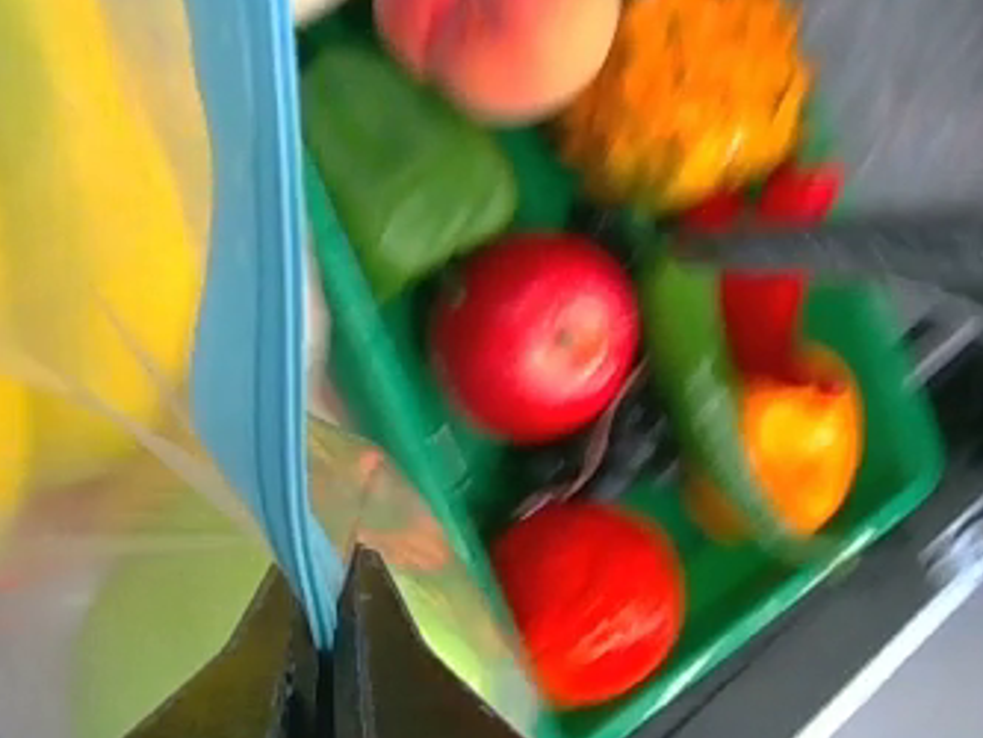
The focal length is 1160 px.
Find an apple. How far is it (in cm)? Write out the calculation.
Position in the image: (538, 317)
Edges: (429, 336), (639, 336)
Span in the image = 639 - 429 = 210 px
Physical span ≈ 7.9 cm
Distance = focal length × physical span / span in the image = 1160 × 7.9 / 210 = 43.6 cm
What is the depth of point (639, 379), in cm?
47.0
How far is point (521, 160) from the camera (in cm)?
48.5
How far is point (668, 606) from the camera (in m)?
0.448
